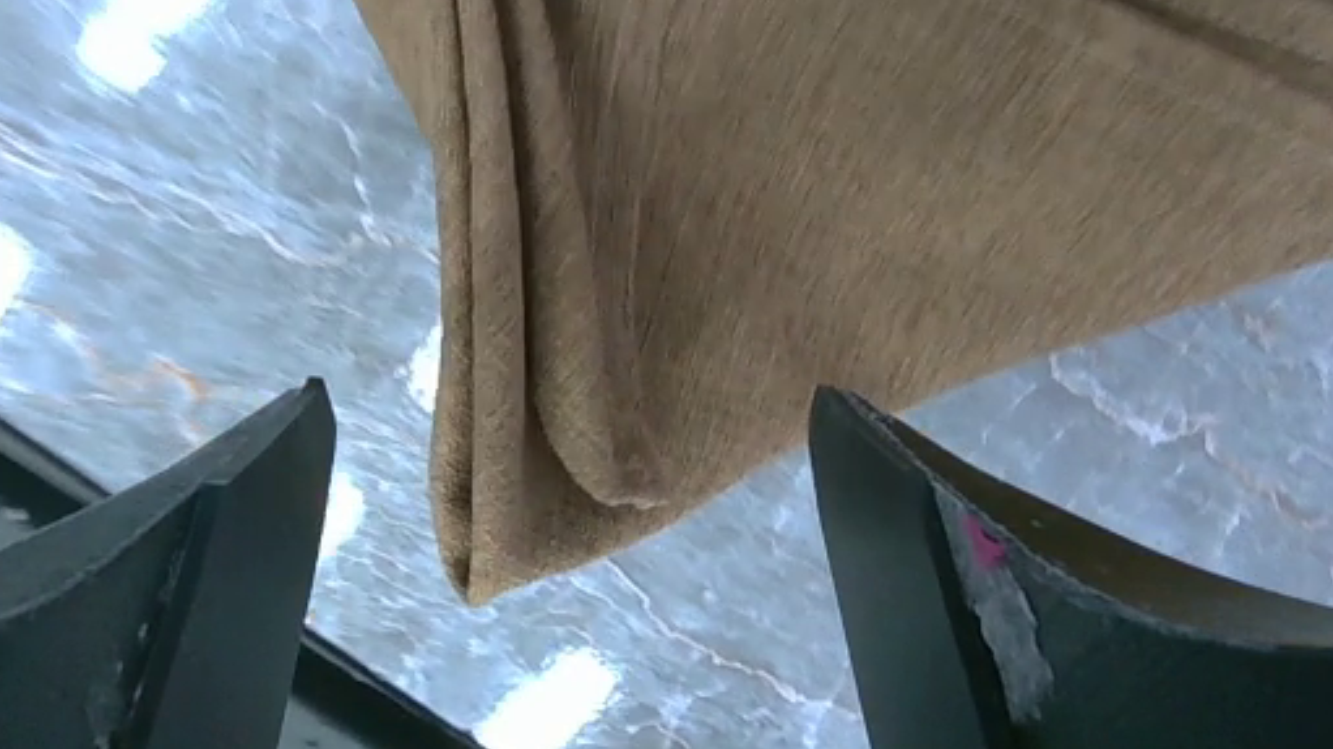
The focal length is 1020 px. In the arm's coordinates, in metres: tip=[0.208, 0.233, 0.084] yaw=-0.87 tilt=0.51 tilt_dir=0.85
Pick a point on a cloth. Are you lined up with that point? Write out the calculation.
Cloth: at (885, 16)
Where the gripper would land: (587, 304)
Offset right in the picture ≈ 0.053 m
Offset up in the picture ≈ 0.049 m
Picture right, in the arm's axes = (cos(yaw), sin(yaw)) = (cos(-0.87), sin(-0.87)) = (0.645, -0.764)
Picture up, in the arm's axes = (-sin(yaw), cos(yaw)) = (0.764, 0.645)
Move = offset right · picture right + offset up · picture up = 0.053 · (0.645, -0.764) + 0.049 · (0.764, 0.645) = (0.072, -0.009) m
New position = tip + move = (0.208, 0.233) + (0.072, -0.009) = (0.280, 0.224) m
Distance to move = √(0.072² + (-0.009)²) = 0.073 m
Lined up (within 0.02 m)? 0.073 ≥ 0.02, so no
